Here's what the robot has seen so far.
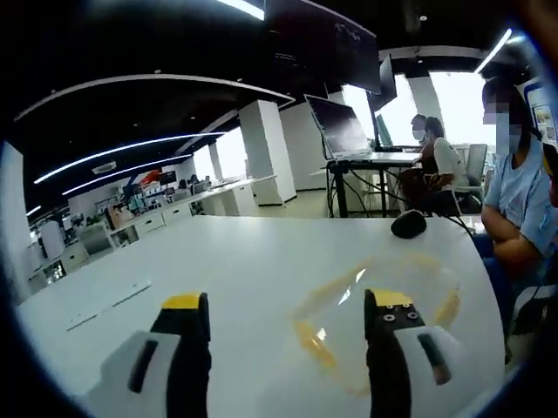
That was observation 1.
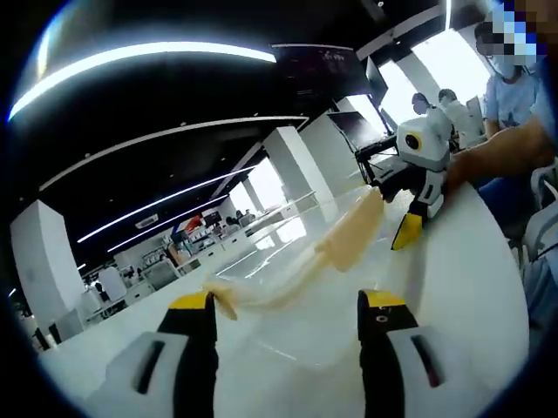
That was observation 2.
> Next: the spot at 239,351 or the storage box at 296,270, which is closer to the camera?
the storage box at 296,270
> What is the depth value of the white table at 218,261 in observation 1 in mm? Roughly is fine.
377 millimetres
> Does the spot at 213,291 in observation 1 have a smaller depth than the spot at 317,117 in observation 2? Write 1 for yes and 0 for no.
1
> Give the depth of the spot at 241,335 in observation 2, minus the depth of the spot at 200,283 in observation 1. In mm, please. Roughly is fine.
-126 millimetres
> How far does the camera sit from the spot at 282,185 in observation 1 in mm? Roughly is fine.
4206 millimetres
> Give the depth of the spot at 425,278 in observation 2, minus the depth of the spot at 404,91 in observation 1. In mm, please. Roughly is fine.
-2807 millimetres
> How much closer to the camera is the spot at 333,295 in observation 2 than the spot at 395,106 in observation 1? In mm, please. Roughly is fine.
3004 millimetres
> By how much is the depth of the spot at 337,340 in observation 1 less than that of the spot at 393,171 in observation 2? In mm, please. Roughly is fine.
108 millimetres
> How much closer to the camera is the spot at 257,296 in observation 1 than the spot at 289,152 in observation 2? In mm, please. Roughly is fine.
4105 millimetres
